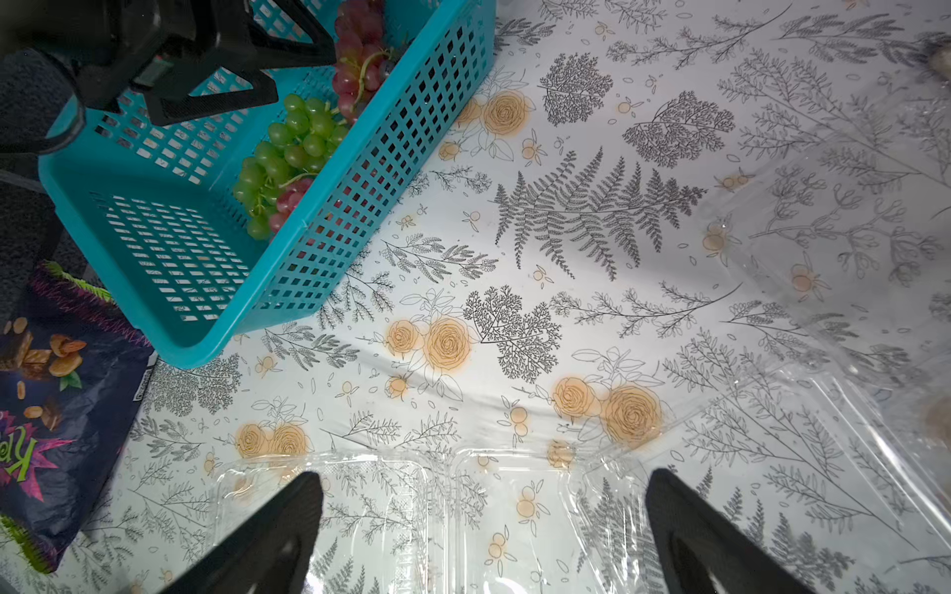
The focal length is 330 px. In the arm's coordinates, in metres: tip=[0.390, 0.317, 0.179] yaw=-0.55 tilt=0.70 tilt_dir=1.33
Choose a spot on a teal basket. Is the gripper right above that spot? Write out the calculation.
Teal basket: pixel (140, 182)
Going straight down, the gripper lands at: (535, 416)
Offset right in the picture ≈ -0.362 m
Offset up in the picture ≈ 0.192 m
Picture right, in the arm's axes = (cos(yaw), sin(yaw)) = (cos(-0.55), sin(-0.55)) = (0.853, -0.523)
Picture up, in the arm's axes = (-sin(yaw), cos(yaw)) = (0.523, 0.853)
Move = offset right × picture right + offset up × picture up = -0.362 × (0.853, -0.523) + 0.192 × (0.523, 0.853) = (-0.208, 0.353) m
Target = tip + move = (0.390, 0.317) + (-0.208, 0.353) = (0.182, 0.670) m
Distance to move = √((-0.208)² + 0.353²) = 0.410 m
Lined up (within 0.02 m)? 0.410 ≥ 0.02, so no
